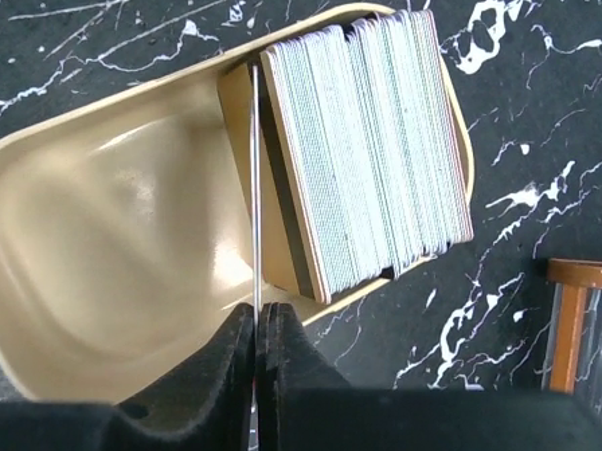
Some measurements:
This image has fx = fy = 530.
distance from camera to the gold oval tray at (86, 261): 20.1 centimetres
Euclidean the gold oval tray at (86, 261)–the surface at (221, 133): 7.4 centimetres
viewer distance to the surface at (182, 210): 21.5 centimetres
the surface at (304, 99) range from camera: 17.2 centimetres
